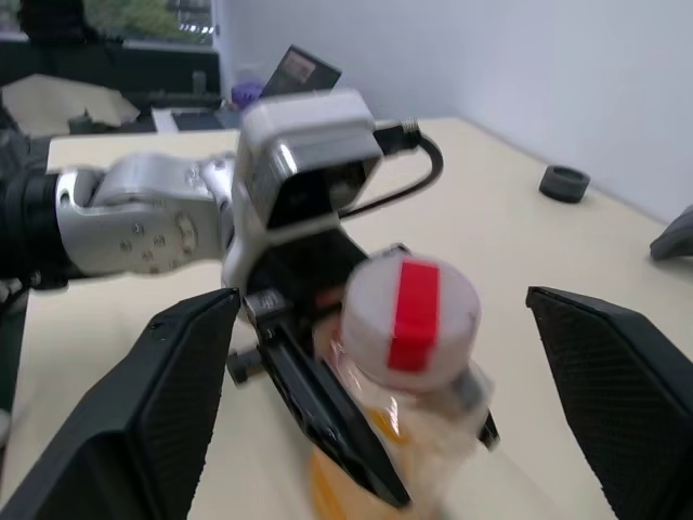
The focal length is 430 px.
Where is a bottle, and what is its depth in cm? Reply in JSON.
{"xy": [401, 340], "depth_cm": 11.3}
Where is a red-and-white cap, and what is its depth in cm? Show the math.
Position in the image: (413, 309)
Edge pixels: (343, 308), (473, 336)
Apparent size = sqrt((473 - 343)**2 + (336 - 308)**2) = 133 px
Actual size ~ 3.7 cm
Depth = focal length * actual size / apparent size = 430 * 3.7 / 133 = 12.0 cm
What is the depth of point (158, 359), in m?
0.066
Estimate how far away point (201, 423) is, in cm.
7.6
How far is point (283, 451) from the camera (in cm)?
26.0
